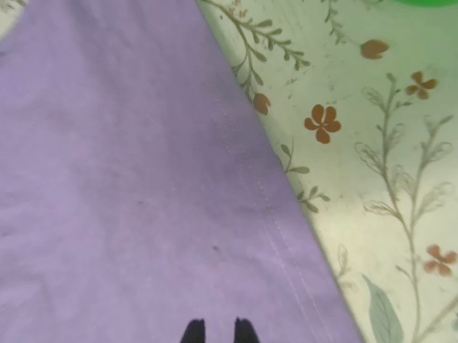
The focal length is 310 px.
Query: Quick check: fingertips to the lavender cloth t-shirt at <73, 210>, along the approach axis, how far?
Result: The lavender cloth t-shirt at <73, 210>: 0.084 m.
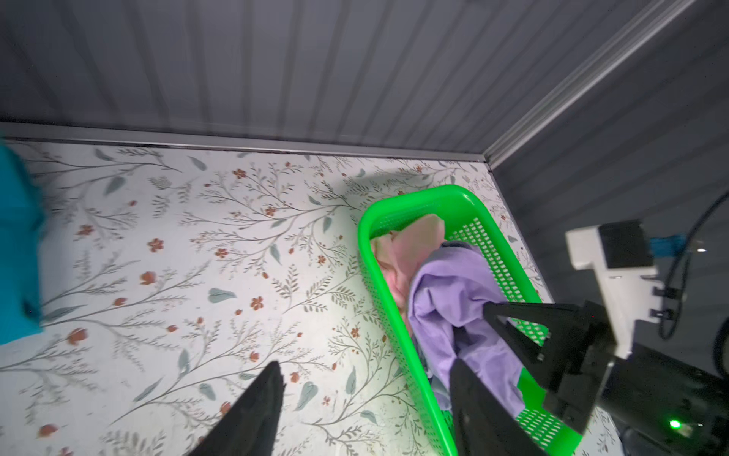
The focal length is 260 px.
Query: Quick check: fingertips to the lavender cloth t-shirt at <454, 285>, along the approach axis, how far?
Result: The lavender cloth t-shirt at <454, 285>: 0.175 m.
